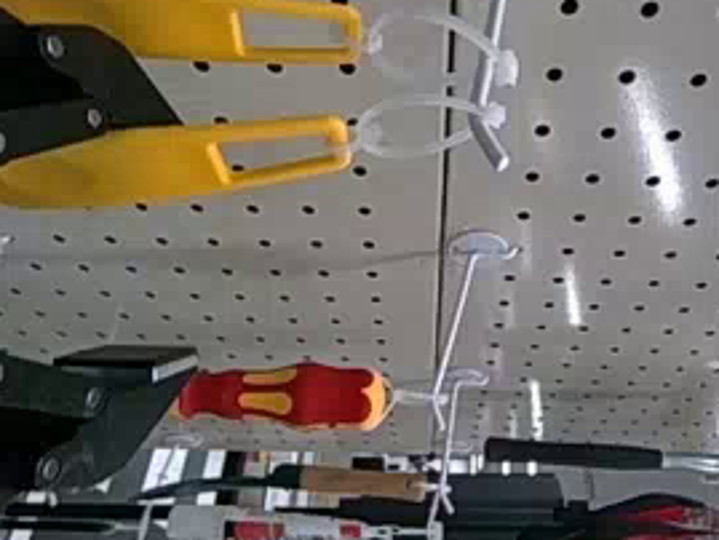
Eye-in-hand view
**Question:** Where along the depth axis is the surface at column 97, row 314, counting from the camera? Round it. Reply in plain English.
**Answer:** Roughly 43cm.

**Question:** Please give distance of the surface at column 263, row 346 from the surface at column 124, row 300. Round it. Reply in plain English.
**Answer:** Looks like 10cm.

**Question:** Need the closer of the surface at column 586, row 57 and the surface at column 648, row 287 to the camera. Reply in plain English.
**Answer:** The surface at column 586, row 57, it seems.

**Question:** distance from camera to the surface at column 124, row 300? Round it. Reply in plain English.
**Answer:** About 41cm from the camera.

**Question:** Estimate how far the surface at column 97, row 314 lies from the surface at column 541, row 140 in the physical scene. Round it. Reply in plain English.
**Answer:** It comes to 33cm.

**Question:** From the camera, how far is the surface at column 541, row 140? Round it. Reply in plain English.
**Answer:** It's roughly 26cm from the lens.

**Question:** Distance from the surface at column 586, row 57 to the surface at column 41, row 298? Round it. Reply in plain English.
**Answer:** About 38cm, straight-line.

